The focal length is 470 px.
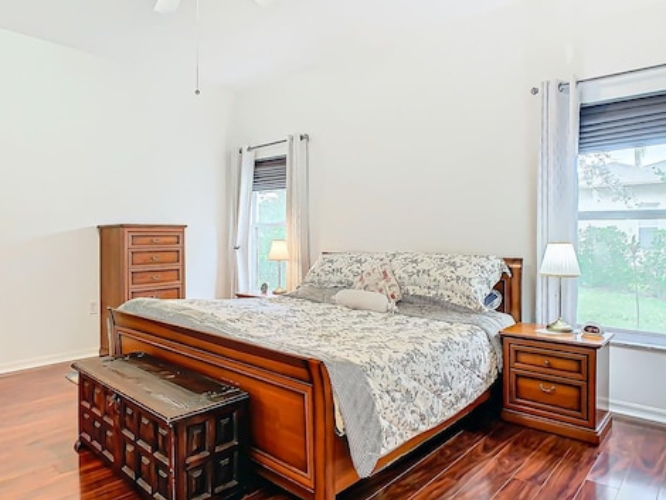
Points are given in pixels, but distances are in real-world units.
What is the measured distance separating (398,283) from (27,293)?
3.20m

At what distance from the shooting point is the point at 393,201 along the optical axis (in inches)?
168

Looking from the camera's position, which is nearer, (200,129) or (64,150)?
(64,150)

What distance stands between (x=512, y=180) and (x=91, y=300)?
387 cm

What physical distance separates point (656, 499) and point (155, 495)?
2193 mm

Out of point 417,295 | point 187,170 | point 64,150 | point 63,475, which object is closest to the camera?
point 63,475

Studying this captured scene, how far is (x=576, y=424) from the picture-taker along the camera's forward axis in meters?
2.85

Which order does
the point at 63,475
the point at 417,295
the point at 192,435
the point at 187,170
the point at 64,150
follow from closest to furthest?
the point at 192,435
the point at 63,475
the point at 417,295
the point at 64,150
the point at 187,170

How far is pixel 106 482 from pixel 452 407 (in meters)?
1.77

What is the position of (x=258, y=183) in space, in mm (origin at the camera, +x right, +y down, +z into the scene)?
(-888, -787, 5494)

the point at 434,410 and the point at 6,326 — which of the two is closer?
the point at 434,410

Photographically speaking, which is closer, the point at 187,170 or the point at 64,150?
the point at 64,150

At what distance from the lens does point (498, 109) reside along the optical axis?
3703 mm

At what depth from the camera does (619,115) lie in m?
3.24

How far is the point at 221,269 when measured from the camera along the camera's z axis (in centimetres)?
569

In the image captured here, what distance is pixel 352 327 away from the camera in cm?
282

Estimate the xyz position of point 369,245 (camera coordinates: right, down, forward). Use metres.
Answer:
(0.32, -0.04, 4.45)

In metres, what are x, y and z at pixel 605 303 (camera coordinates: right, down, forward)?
(1.83, 0.36, 3.38)

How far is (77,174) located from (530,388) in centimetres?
414

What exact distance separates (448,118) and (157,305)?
2.70 meters

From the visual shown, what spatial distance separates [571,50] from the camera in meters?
3.40

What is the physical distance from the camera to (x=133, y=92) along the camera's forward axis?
4.70 metres

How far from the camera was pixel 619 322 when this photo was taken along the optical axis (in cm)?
333
